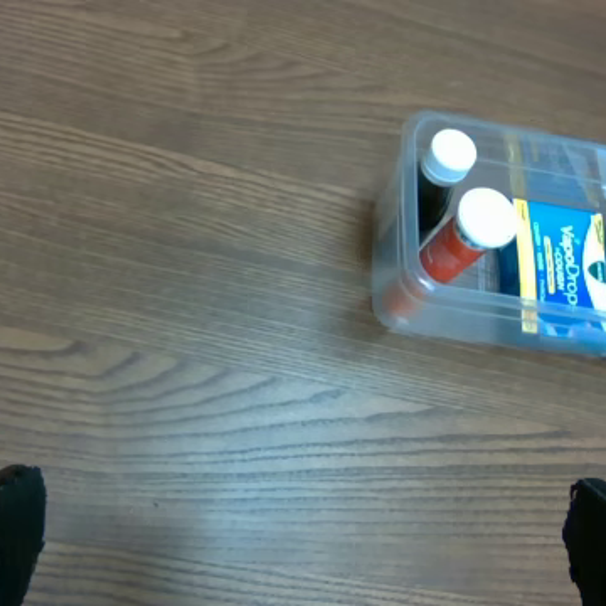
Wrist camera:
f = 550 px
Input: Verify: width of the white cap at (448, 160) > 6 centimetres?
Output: no
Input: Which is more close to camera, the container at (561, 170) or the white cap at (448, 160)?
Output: the white cap
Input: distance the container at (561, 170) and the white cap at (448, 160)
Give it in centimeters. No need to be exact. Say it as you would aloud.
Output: thirteen centimetres
